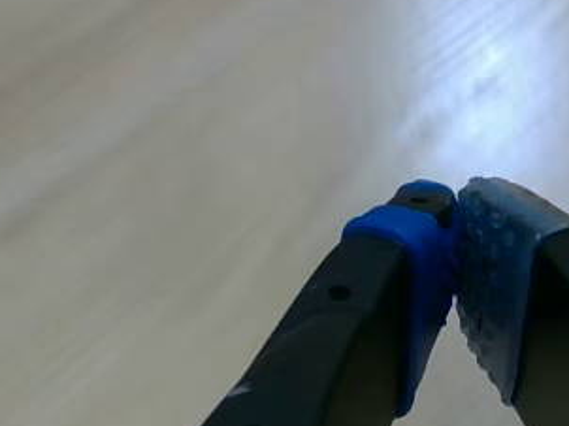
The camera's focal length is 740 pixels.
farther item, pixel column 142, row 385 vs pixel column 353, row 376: pixel column 142, row 385
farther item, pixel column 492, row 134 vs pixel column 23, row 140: pixel column 23, row 140
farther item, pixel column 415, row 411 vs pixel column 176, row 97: pixel column 176, row 97
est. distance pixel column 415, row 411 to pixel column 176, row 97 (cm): 11.6
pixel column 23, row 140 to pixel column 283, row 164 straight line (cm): 8.0
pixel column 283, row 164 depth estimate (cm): 21.2
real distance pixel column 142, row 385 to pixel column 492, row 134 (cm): 11.4
